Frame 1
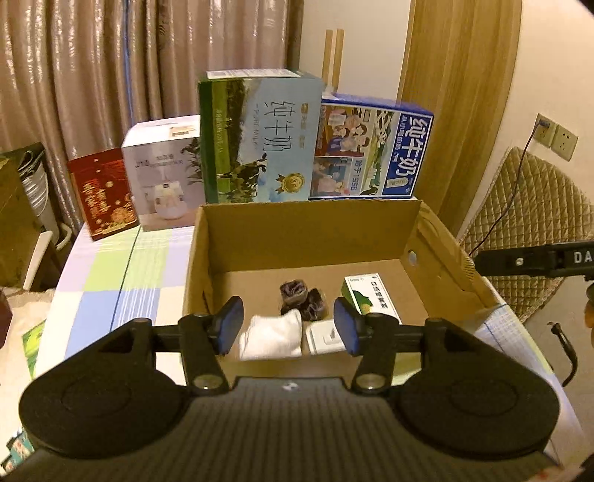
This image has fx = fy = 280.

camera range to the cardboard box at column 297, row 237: 39.7 centimetres
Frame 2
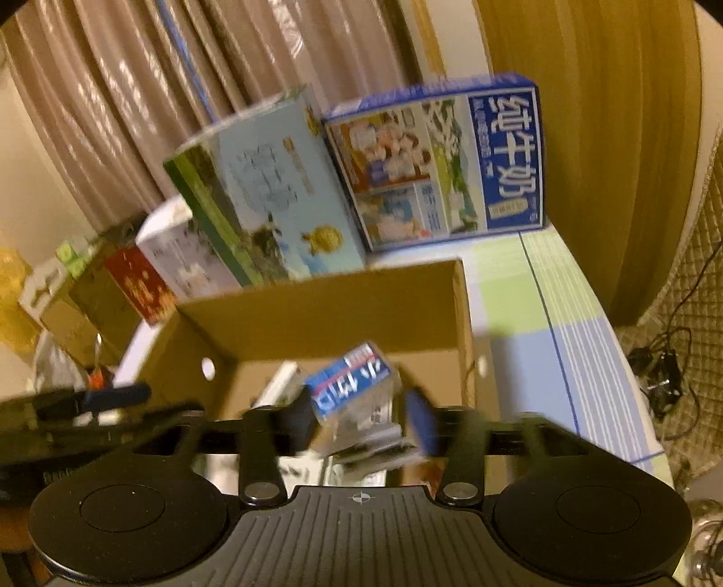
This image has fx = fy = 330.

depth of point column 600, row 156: 43.3 centimetres
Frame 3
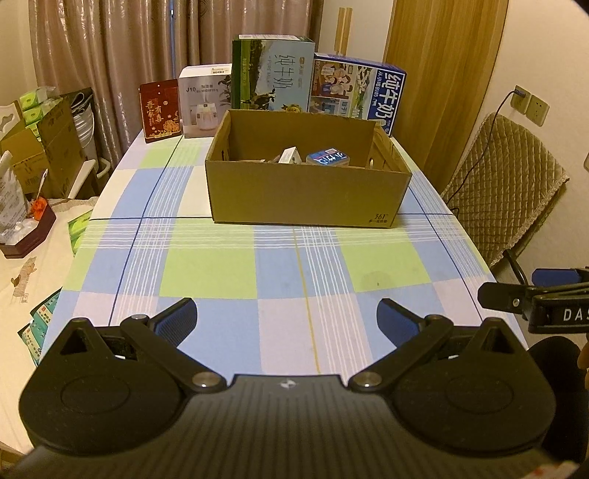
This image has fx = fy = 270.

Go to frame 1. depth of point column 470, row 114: 65.1 centimetres
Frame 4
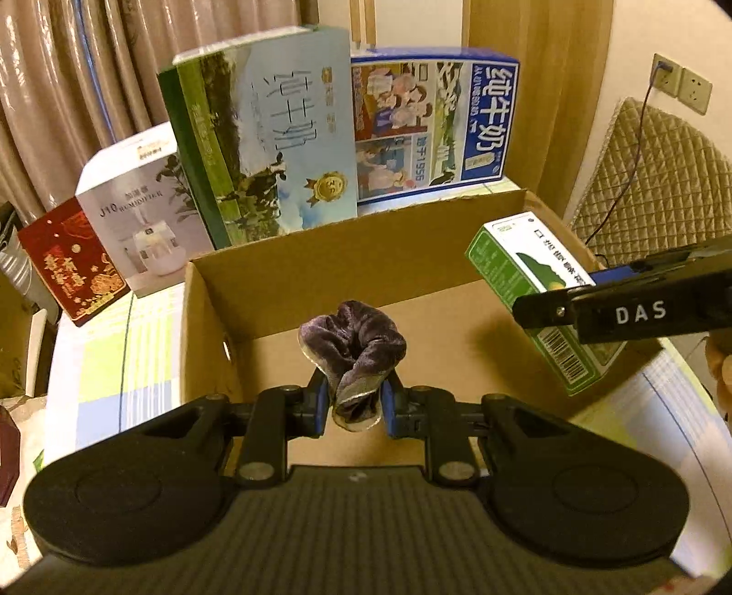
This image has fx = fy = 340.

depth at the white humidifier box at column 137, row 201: 31.1 centimetres
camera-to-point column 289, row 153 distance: 35.9 centimetres
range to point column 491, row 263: 19.8 centimetres
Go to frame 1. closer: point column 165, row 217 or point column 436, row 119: point column 165, row 217
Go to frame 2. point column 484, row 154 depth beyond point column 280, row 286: 5.9 centimetres
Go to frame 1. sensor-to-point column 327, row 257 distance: 43.6 centimetres
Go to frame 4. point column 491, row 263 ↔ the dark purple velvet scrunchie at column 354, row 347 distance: 11.1 centimetres
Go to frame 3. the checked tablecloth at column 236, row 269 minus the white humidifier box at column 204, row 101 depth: -20.2 centimetres
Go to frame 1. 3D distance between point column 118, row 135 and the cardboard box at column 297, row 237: 121.7 centimetres
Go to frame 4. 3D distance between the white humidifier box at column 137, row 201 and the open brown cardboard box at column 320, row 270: 22.4 centimetres
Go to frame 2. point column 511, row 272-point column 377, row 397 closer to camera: point column 377, row 397
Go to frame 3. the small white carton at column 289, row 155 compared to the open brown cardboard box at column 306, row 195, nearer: the open brown cardboard box
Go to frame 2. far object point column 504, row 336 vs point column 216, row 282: point column 216, row 282
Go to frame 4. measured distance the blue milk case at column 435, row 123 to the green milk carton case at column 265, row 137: 24.3 centimetres
